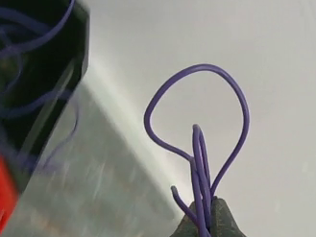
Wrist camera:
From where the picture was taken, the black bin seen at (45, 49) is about 30.5 cm away.
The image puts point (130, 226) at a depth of 36.5 cm.
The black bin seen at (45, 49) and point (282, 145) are 21.6 cm apart.
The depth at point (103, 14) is 34.7 cm.
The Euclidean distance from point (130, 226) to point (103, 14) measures 19.6 cm.
